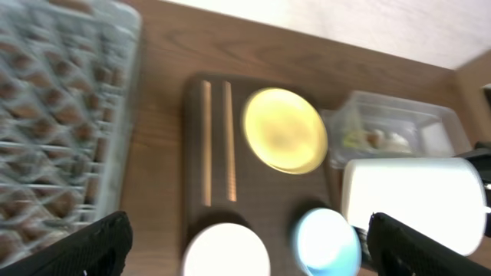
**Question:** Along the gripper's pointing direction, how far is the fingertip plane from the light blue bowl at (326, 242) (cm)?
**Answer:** 25.2

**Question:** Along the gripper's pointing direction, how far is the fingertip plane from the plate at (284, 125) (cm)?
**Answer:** 41.1

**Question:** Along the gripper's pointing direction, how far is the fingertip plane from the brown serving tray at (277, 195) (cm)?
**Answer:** 29.6

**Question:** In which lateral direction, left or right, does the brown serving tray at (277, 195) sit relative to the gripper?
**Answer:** right

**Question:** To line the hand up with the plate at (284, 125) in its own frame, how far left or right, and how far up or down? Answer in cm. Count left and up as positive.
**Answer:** [-7.7, -13.3]

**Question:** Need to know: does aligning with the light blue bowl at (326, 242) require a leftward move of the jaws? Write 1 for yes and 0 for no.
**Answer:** 0

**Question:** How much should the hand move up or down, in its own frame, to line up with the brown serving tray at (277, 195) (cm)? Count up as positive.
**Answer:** -22.4

